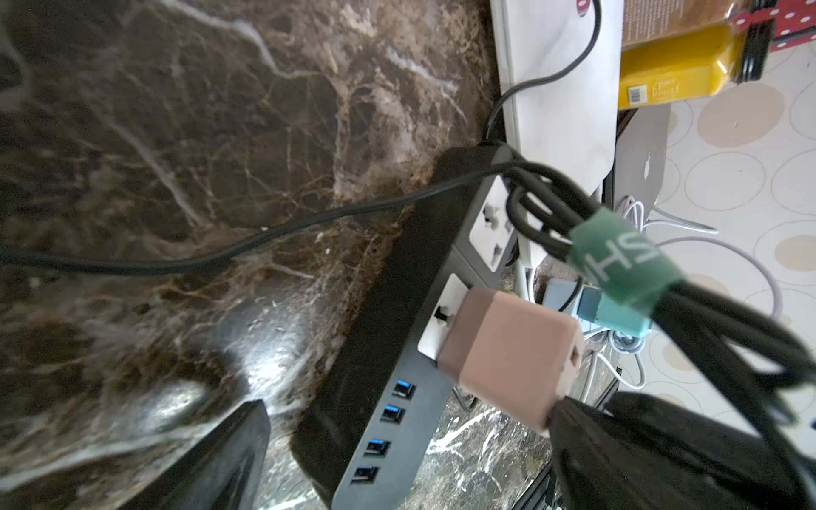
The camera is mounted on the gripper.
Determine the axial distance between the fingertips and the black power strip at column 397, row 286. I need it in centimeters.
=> 4.4
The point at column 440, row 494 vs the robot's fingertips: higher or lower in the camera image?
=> lower
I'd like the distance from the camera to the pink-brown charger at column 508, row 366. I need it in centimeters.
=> 10.7
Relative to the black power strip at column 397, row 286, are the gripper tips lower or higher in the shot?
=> lower
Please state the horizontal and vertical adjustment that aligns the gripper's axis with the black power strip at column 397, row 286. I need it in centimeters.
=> left 0.3, then up 1.9
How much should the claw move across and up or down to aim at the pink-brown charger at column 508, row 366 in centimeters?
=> right 3.9, then up 0.4
